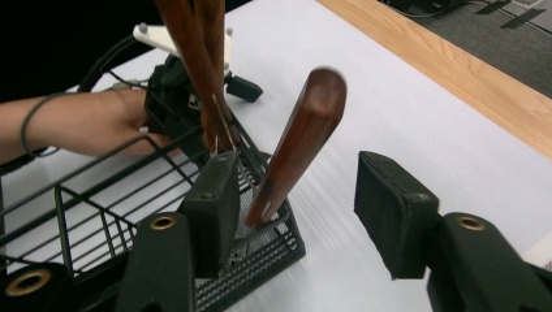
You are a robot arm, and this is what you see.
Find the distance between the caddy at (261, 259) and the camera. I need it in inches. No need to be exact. 9
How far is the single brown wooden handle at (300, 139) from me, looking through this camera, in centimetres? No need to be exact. 8
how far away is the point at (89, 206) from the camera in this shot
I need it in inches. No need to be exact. 12
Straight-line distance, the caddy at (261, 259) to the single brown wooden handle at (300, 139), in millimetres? 178
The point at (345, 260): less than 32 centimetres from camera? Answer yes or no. yes
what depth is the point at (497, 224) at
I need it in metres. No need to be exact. 0.24
